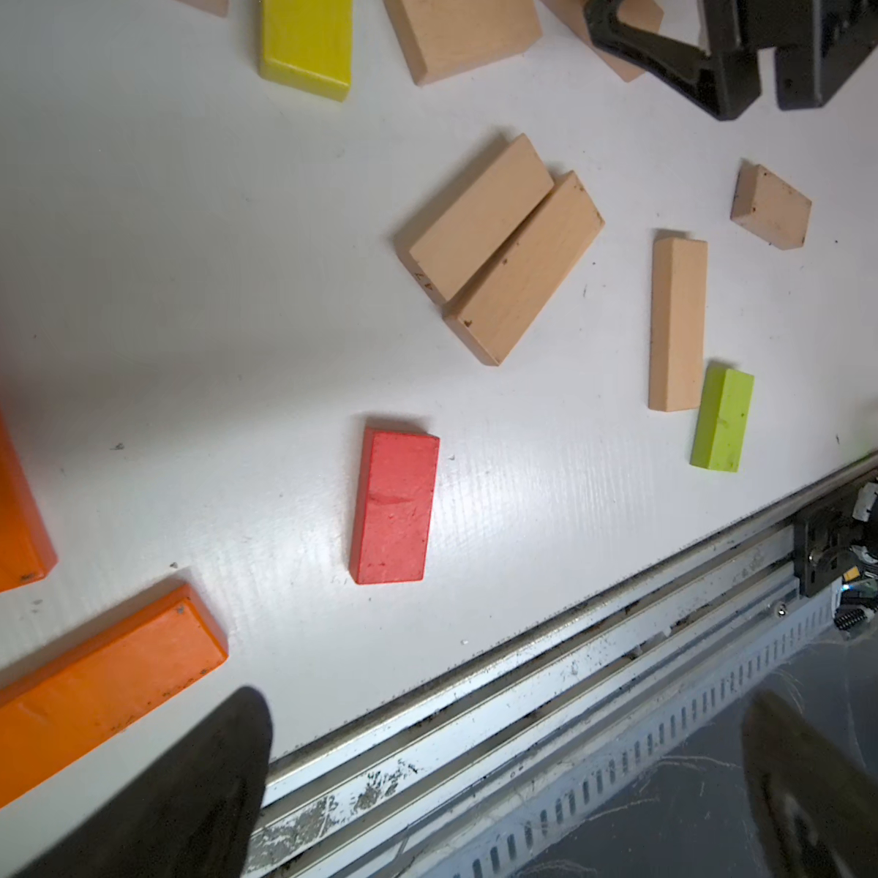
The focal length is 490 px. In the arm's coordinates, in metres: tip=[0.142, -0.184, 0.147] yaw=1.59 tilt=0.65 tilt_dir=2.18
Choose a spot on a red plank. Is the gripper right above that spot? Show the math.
Red plank: pixel (393, 505)
Going straight down, the gripper lands at: (337, 531)
Error right in the image: about 0.019 m
Error up in the image: about 0.011 m
Image right, in the arm's axes = (cos(yaw), sin(yaw)) = (cos(1.59), sin(1.59)) = (-0.019, 1.000)
Image up, in the arm's axes = (-sin(yaw), cos(yaw)) = (-1.000, -0.019)
Move = error right * image right + error up * image up = 0.019 * (-0.019, 1.000) + 0.011 * (-1.000, -0.019) = (-0.011, 0.019) m
Goal = tip + move = (0.142, -0.184) + (-0.011, 0.019) = (0.131, -0.165) m
Distance to move = sqrt((-0.011)^2 + 0.019^2) = 0.022 m
Lined up (within 0.02 m)? 0.022 >= 0.02, so no
